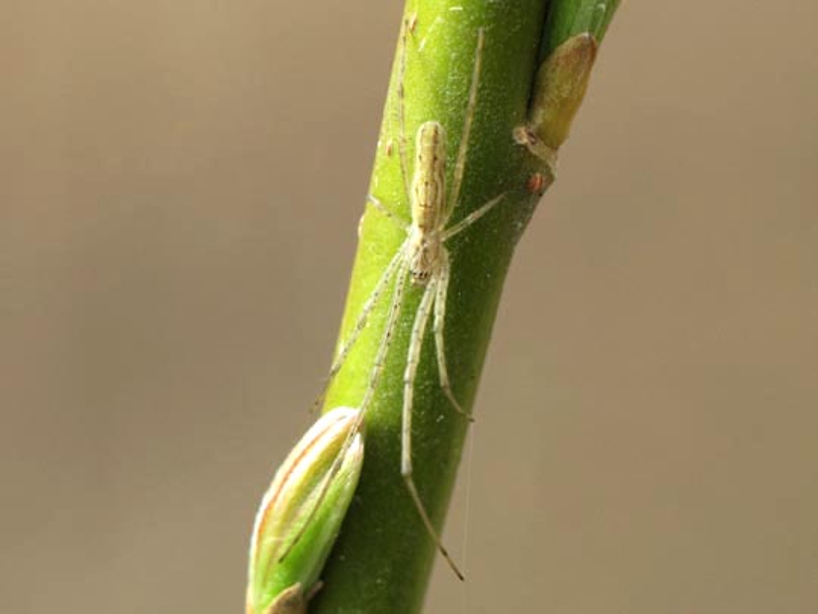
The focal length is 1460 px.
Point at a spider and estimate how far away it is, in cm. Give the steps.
Pixel: (420, 269)
Edge pixels: (411, 18), (456, 573)
Size in pixels = sqrt((456 - 411)**2 + (573 - 18)**2) = 557 px
Real size ~ 2.5 cm
Depth = focal length * real size / size in pixels = 1460 * 2.5 / 557 = 6.6 cm
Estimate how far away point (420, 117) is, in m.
0.064
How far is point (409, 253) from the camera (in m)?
0.067
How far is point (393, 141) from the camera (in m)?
0.065
